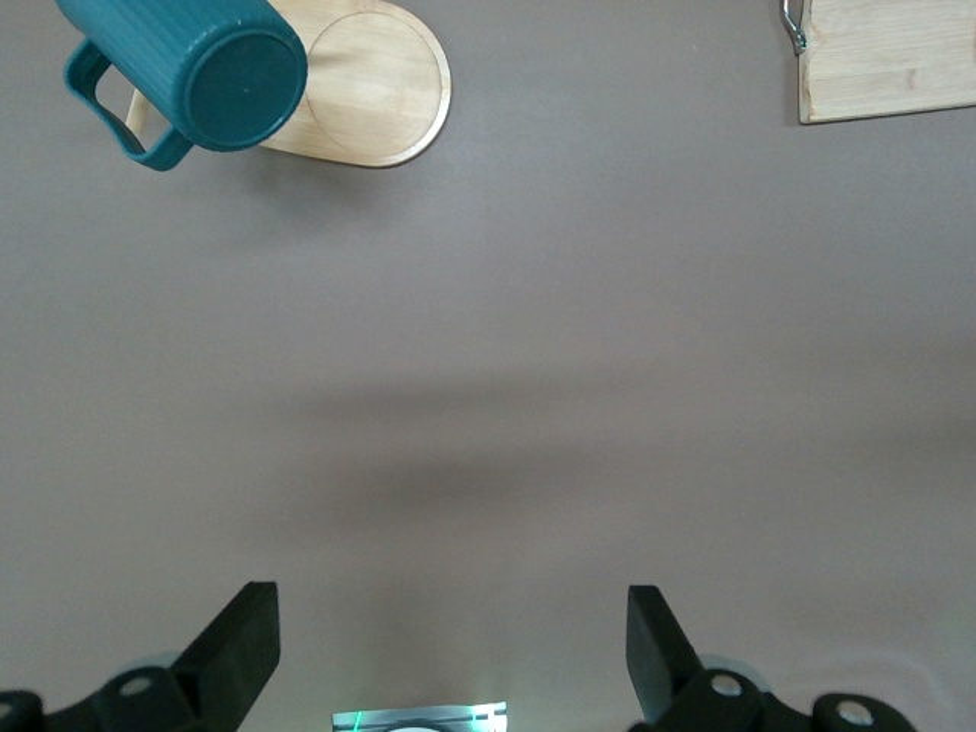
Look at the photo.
Vertically, in the tool's frame, how far is it from the tool tip's line to the cup at pixel (221, 64) (millimetres)? up: 193
what sideways move puts the gripper in line with the cup at pixel (221, 64) (millimetres)? left: 114
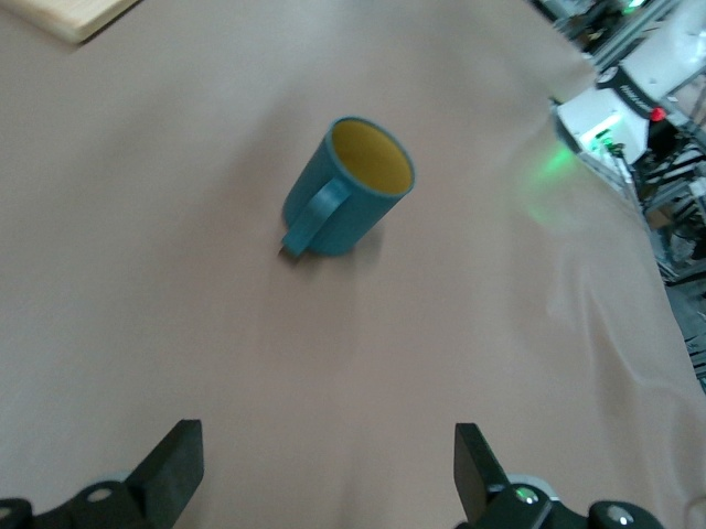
Vertically, in the tool's frame, how far is it from the tool tip's line to the cup at pixel (359, 198) (millimetres)? up: 100
what sideways move puts the gripper in line with the cup at pixel (359, 198) (millimetres)? right: 12
